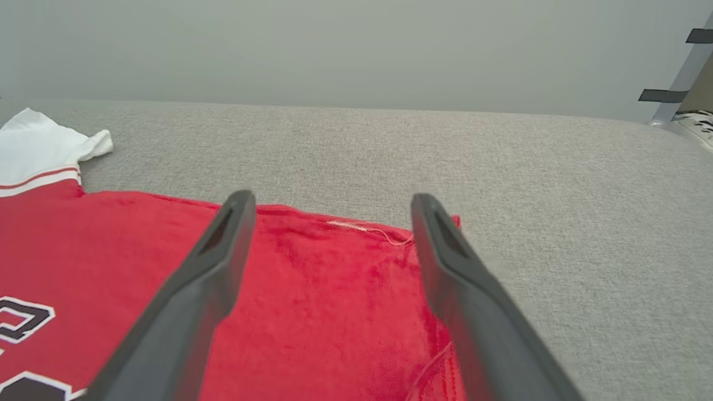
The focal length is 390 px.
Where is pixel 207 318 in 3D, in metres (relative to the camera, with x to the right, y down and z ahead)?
(-0.029, 0.023, 0.076)

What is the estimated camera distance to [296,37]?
0.56 metres

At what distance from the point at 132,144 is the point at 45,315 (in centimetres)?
17.0

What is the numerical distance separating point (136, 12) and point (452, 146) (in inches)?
20.50

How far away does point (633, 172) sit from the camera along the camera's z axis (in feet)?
1.12

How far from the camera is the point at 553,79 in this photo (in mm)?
595

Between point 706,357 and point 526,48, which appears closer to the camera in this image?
point 706,357

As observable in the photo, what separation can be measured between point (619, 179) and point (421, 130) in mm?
163

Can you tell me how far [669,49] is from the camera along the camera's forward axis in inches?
21.86

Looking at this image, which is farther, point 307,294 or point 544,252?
point 544,252

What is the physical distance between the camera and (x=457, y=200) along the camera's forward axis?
0.29m

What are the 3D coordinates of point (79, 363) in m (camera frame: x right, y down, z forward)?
(-0.139, 0.083, 0.189)

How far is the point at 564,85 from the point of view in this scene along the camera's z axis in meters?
0.60

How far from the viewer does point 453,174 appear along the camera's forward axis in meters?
0.32

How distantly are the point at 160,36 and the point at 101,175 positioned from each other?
383 mm

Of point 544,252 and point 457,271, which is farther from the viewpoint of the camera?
point 544,252

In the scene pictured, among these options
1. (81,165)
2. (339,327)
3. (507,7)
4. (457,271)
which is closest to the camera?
(457,271)

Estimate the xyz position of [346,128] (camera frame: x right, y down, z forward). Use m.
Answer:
(-0.010, -0.070, 0.375)

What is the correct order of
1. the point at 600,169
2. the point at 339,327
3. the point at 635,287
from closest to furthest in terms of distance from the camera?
the point at 339,327
the point at 635,287
the point at 600,169

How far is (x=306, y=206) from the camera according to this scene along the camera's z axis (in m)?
0.28

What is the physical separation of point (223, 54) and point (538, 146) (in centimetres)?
47.3

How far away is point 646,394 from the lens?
0.21m

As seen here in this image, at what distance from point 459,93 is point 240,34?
0.35 m
